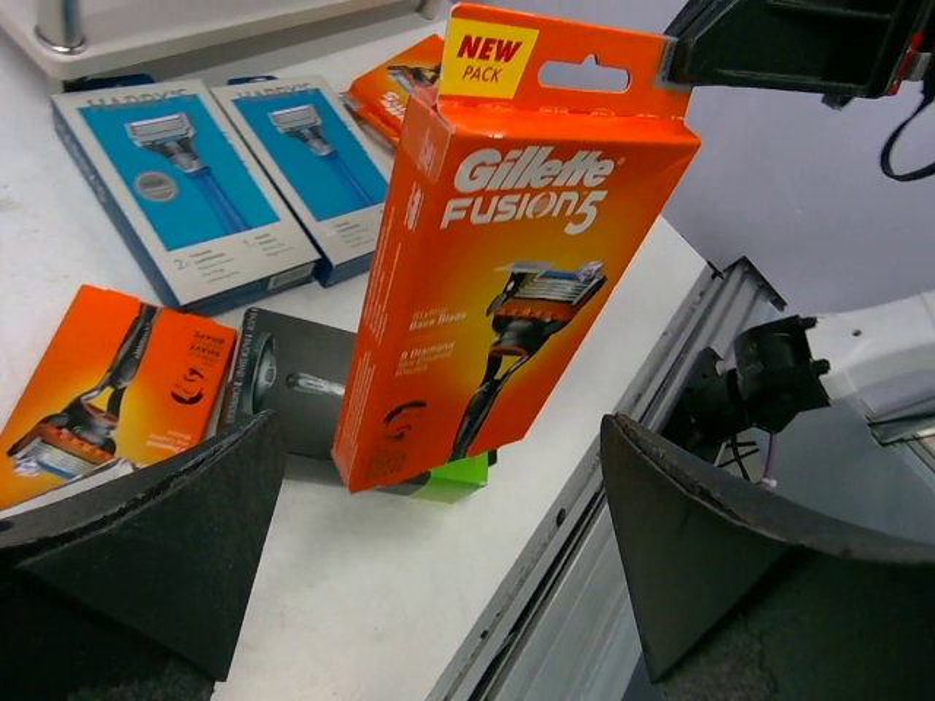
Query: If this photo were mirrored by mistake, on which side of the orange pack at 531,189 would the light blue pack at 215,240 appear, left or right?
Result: right
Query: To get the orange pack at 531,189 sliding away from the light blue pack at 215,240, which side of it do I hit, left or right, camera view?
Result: left
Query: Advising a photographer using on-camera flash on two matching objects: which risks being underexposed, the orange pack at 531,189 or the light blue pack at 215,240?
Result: the light blue pack
